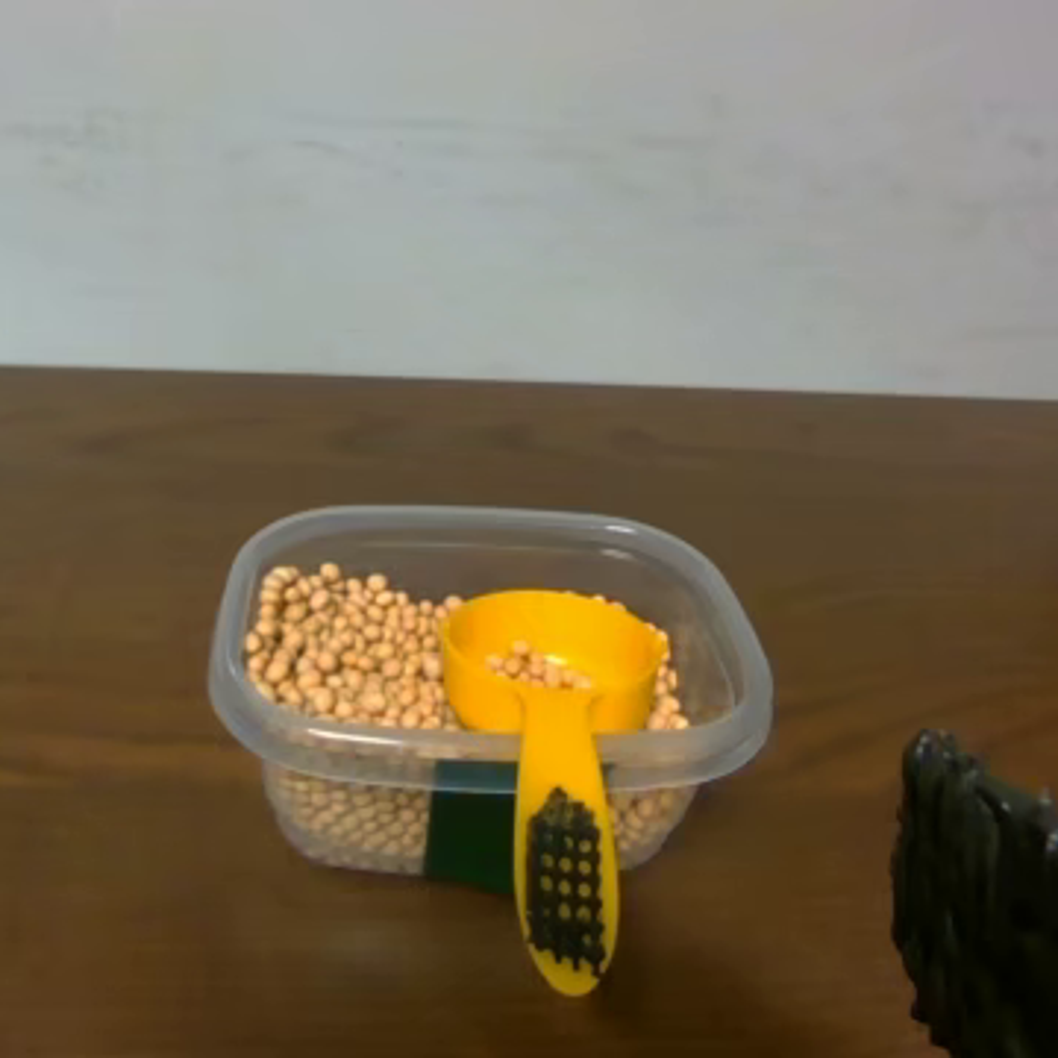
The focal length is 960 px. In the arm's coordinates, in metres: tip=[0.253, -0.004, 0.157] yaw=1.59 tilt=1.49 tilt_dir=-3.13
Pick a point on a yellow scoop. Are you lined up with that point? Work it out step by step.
Yellow scoop: pixel (583, 633)
Where the gripper would land if lowered vertically: below the picture
Offset right in the picture ≈ 0.068 m
Offset up in the picture ≈ 0.191 m
Picture right, in the arm's axes = (cos(yaw), sin(yaw)) = (cos(1.59), sin(1.59)) = (-0.019, 1.000)
Picture up, in the arm's axes = (-sin(yaw), cos(yaw)) = (-1.000, -0.019)
Move = offset right * picture right + offset up * picture up = 0.068 * (-0.019, 1.000) + 0.191 * (-1.000, -0.019) = (-0.192, 0.064) m
New position = tip + move = (0.253, -0.004) + (-0.192, 0.064) = (0.061, 0.060) m
Distance to move = sqrt((-0.192)^2 + 0.064^2) = 0.202 m
Lined up (within 0.02 m)? 0.202 >= 0.02, so no
